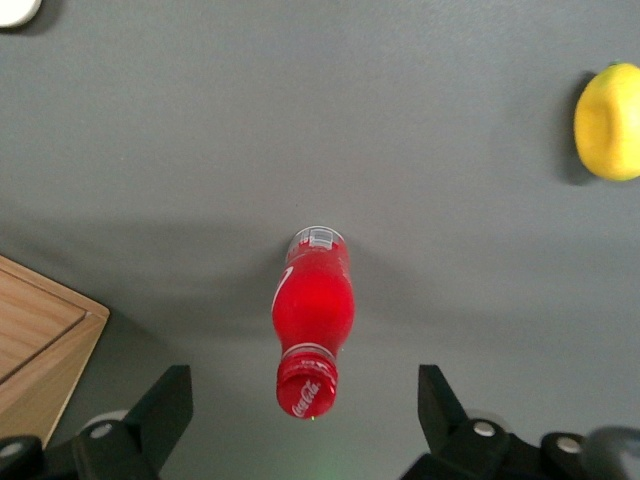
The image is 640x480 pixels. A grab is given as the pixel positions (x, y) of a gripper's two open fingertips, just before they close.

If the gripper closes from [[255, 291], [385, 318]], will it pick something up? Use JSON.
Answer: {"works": false, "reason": "slips"}

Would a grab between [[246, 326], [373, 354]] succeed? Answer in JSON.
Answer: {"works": true}

